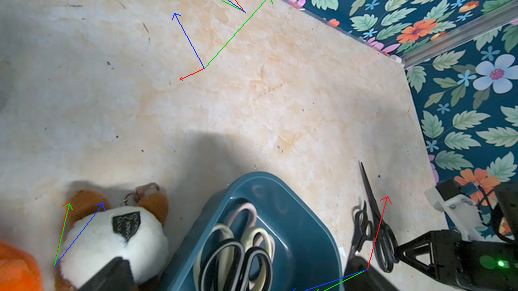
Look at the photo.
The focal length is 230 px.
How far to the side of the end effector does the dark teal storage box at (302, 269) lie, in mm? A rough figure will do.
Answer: Right: 69 mm
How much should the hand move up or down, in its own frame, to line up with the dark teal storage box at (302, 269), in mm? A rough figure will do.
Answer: Down: 158 mm
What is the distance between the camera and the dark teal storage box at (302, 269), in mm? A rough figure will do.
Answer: 264 mm
